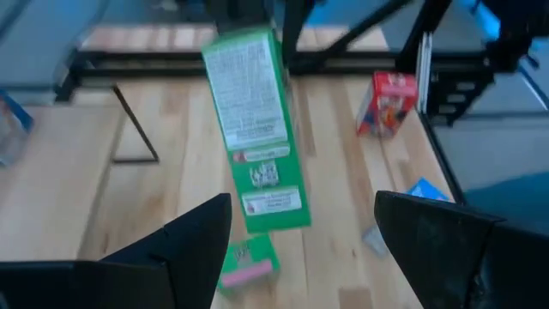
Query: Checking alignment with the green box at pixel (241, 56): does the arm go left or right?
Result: Left.
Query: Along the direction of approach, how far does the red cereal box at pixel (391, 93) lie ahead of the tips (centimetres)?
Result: 37.2cm.
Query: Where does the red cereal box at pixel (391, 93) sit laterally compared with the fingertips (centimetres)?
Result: 17.9cm to the right.
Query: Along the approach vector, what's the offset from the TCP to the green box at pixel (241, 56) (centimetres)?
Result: 6.5cm.
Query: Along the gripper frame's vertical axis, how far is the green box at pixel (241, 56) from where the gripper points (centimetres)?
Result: 5.5cm up.
